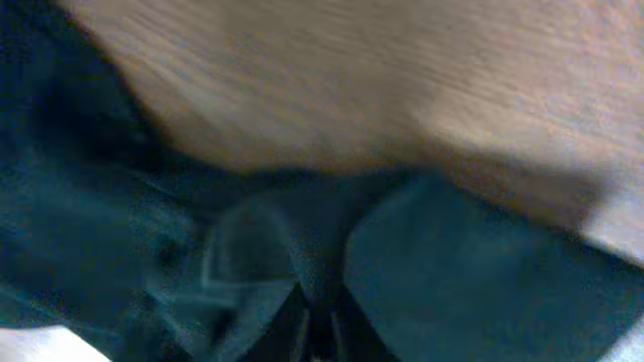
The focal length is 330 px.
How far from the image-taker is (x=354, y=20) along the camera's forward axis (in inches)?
5.41

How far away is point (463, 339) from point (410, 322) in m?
0.02

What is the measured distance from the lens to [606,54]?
11.1cm

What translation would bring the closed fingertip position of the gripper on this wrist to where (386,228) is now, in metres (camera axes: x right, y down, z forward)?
(0.026, -0.016, 0.030)

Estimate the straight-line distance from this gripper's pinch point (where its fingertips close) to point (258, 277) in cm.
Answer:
5.5

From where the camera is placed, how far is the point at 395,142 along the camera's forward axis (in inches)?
5.45

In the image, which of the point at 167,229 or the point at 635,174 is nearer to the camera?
the point at 635,174

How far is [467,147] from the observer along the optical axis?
13.0cm

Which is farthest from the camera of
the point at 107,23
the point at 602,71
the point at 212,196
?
the point at 107,23

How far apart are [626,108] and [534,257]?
0.06 metres

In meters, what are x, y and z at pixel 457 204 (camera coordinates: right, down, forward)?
(0.050, 0.009, 0.117)

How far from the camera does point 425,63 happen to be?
131 mm

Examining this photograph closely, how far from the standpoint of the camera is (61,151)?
0.528 feet

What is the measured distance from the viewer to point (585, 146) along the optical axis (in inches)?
4.59

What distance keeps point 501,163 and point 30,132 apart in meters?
0.22

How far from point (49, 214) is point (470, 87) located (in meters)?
0.20

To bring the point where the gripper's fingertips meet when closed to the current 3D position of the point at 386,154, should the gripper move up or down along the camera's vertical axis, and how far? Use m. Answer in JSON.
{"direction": "up", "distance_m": 0.046}

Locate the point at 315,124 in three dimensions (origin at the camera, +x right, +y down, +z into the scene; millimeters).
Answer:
(-2, -25, 149)

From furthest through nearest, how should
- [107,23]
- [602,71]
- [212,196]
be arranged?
[107,23]
[212,196]
[602,71]

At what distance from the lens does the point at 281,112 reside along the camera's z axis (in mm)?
154

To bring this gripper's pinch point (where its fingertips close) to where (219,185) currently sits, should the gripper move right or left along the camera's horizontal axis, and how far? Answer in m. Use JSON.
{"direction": "left", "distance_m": 0.046}

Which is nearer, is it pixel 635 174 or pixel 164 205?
pixel 635 174

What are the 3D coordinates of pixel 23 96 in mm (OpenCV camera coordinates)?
(-157, -44, 172)

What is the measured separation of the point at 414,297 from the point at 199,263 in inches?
3.72

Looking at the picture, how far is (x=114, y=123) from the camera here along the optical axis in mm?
171

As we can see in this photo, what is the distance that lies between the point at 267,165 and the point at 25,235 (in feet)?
0.43

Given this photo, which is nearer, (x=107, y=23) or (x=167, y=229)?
(x=167, y=229)
